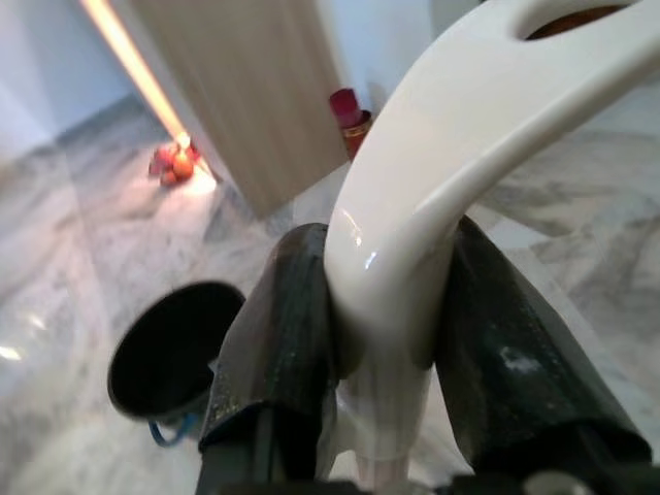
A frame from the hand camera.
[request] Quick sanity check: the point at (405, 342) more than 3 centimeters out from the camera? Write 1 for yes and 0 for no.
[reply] 1
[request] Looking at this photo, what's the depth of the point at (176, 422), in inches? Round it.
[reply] 26 inches
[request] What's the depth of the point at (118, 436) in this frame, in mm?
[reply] 943 millimeters
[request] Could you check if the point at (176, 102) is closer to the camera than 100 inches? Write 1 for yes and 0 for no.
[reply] 1
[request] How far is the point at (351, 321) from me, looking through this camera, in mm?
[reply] 68 millimeters
